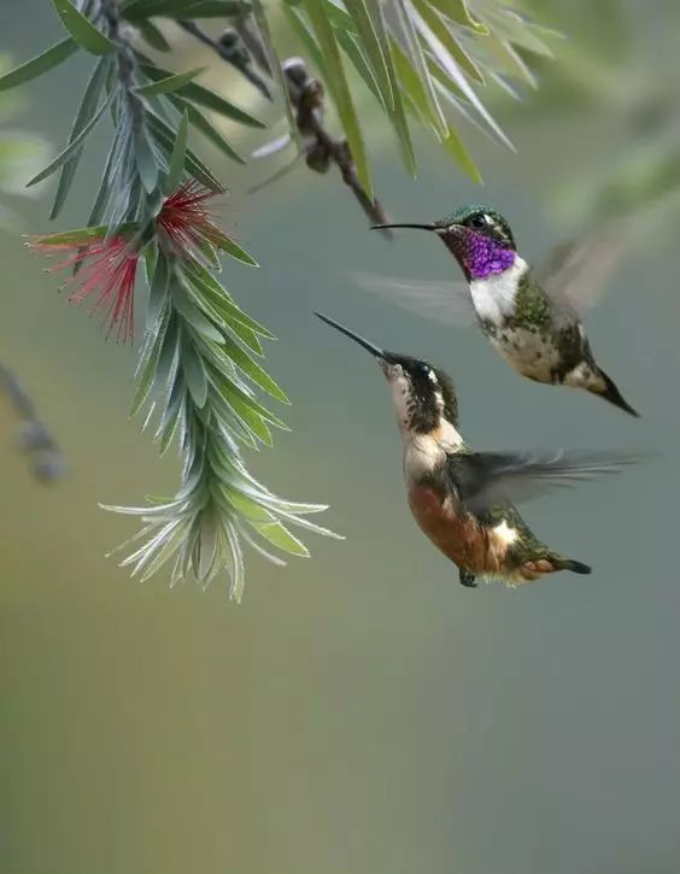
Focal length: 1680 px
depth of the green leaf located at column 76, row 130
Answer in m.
approximately 0.323 metres
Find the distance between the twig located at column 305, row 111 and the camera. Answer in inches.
approximately 14.3 inches
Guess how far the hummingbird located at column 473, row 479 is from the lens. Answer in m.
approximately 0.345 metres
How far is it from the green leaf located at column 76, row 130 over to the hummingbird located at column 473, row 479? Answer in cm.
approximately 10.6 centimetres
